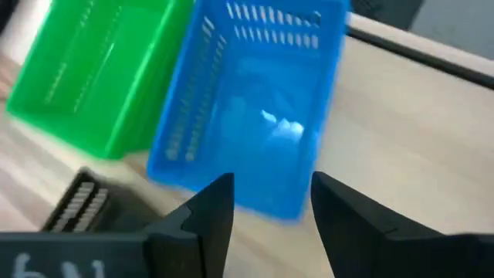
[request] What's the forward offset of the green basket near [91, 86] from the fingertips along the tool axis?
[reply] approximately 16.8 cm
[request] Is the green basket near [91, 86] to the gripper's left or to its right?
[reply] left
